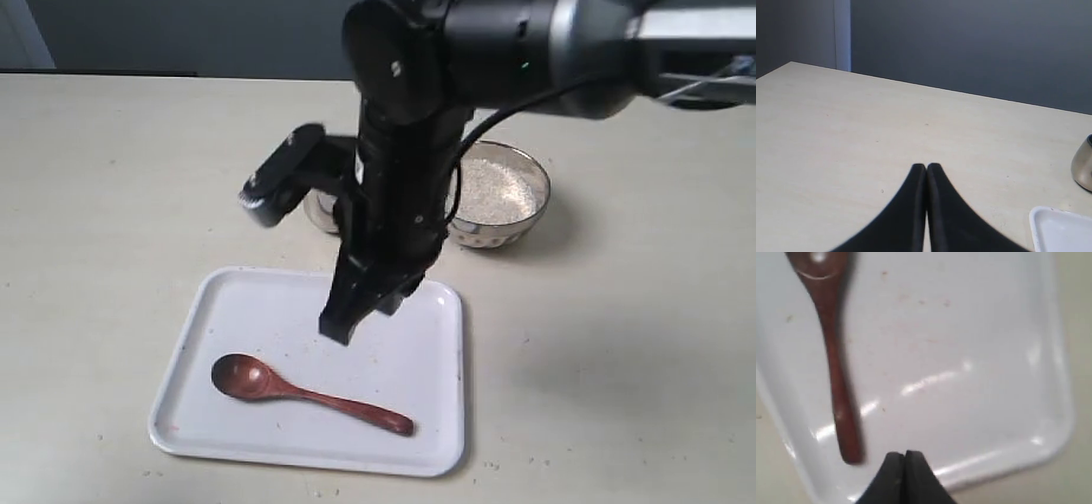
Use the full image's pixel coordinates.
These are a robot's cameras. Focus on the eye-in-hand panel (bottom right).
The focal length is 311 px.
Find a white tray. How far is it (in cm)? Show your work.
Pixel: (971, 346)
Edge pixels: (756, 387), (1063, 344)
Apparent size = √((1063 − 756)² + (387 − 344)²) = 310 px
Actual size ≈ 21.1 cm
Distance from the camera = focal length × actual size / apparent size = 311 × 21.1 / 310 = 21.2 cm
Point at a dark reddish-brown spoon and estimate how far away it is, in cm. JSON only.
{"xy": [835, 372], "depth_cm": 20.7}
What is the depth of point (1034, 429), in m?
0.226
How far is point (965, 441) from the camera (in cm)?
22.7
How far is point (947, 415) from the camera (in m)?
0.222
